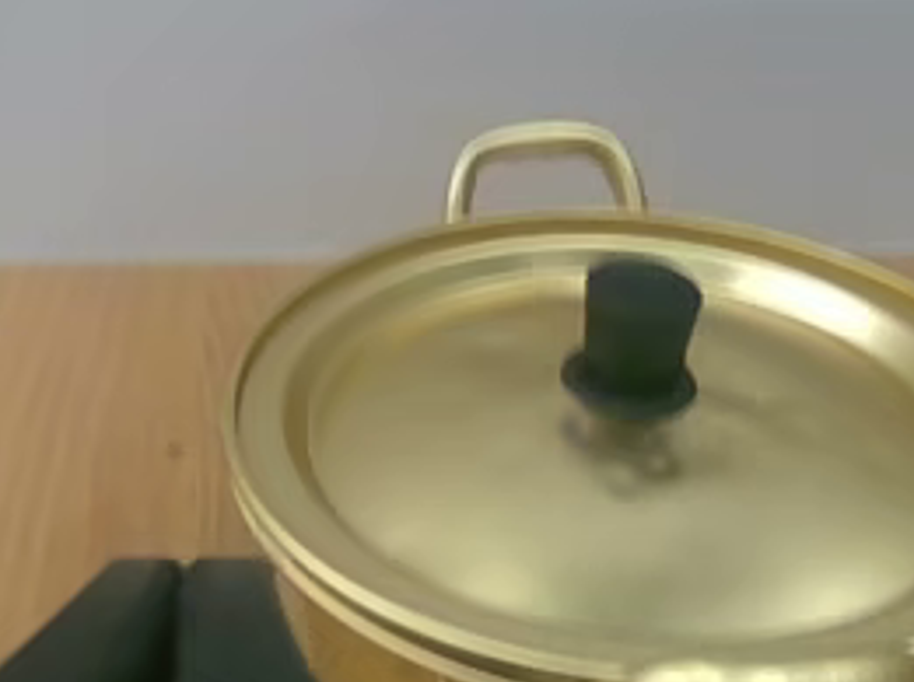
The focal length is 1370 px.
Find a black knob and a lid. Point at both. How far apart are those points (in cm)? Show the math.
Black knob: at (639, 313), depth ≈ 26.7 cm
Lid: at (600, 445), depth ≈ 26.4 cm
Gap in the image plane ≈ 2.7 cm
Depth gap = 26.7 - 26.4 = 0.3 cm
Total distance = √(gap in the image plane² + depth gap²) = √(2.7² + 0.3²) = 2.7 cm
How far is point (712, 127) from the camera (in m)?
0.472
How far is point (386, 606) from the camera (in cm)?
23.5
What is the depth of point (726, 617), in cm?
22.9
